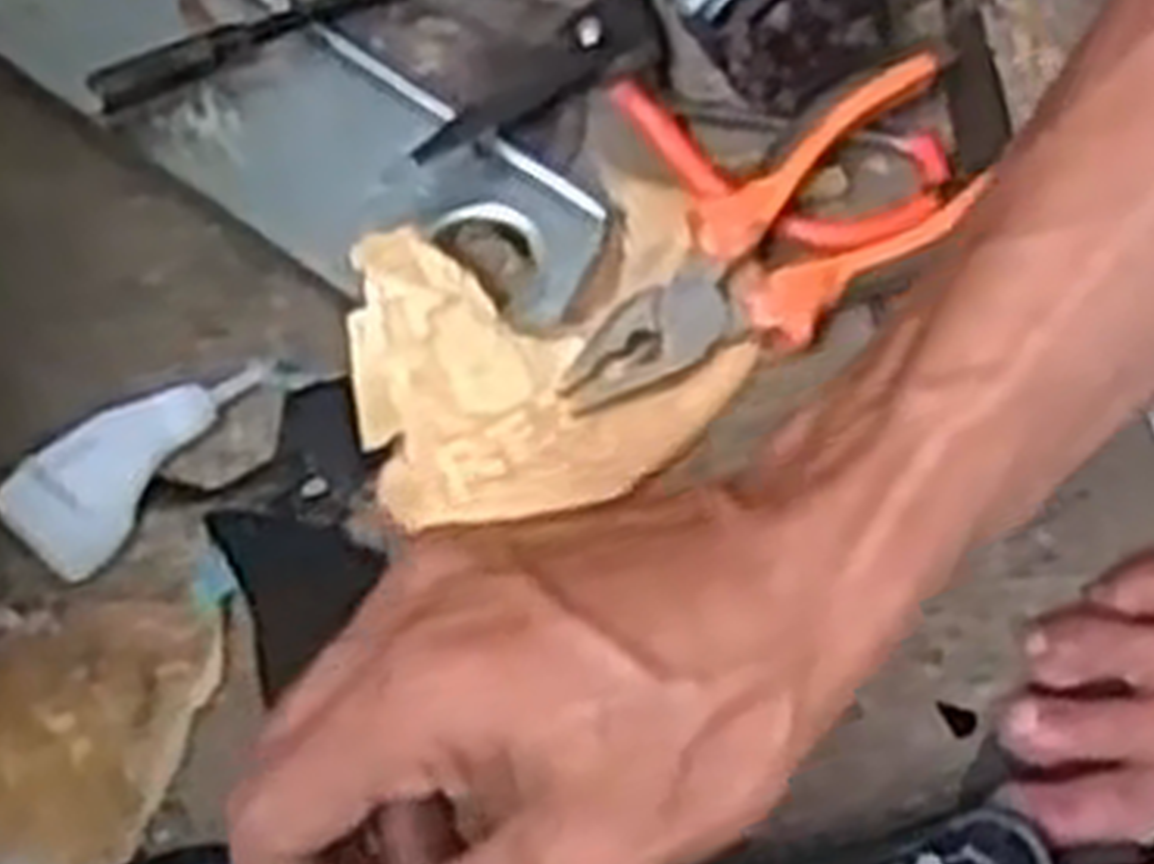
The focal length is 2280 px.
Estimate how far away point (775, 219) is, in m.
0.653
